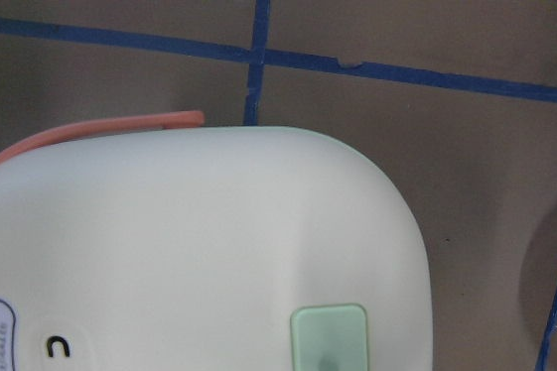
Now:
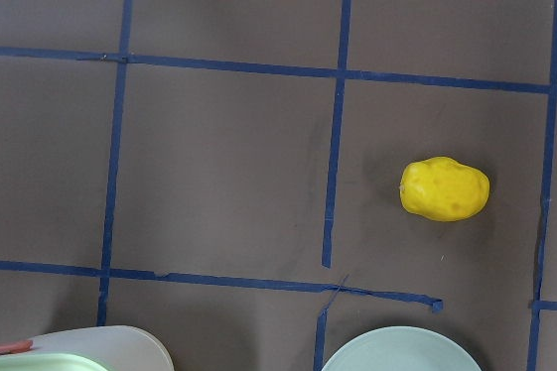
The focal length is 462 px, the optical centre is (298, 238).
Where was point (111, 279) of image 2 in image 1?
[267, 67]
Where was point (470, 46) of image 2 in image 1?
out of view
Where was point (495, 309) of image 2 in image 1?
out of view
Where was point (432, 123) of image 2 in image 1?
out of view
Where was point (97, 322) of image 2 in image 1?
hidden
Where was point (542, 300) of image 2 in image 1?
out of view
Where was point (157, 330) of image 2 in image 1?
hidden
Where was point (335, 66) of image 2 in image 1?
out of view
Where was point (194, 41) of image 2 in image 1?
out of view
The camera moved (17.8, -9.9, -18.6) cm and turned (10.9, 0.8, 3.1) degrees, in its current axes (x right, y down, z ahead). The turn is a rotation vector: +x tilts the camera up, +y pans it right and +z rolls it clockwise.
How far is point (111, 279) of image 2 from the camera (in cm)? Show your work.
Same point in image 1: (267, 67)
Lens distortion: small
Corrected for the turn = (267, 67) rotated by (-10.9, -0.8, -3.1) degrees = (256, 163)
Disparity in x = 256 - 111 = 145 px
Pixels from centre = 256 - 298 = -42 px
Depth = (focal length * move right - pixels from centre * move ahead) / disparity = (462 * 17.8 - (-42) * (-18.6)) / 145 = (8223.6 - 781.2) / 145 = 7442.4 / 145 = 51.3 cm
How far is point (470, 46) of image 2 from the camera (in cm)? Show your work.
Same point in image 1: out of view, so can't triangulate
Depth ≈ 51.0 cm
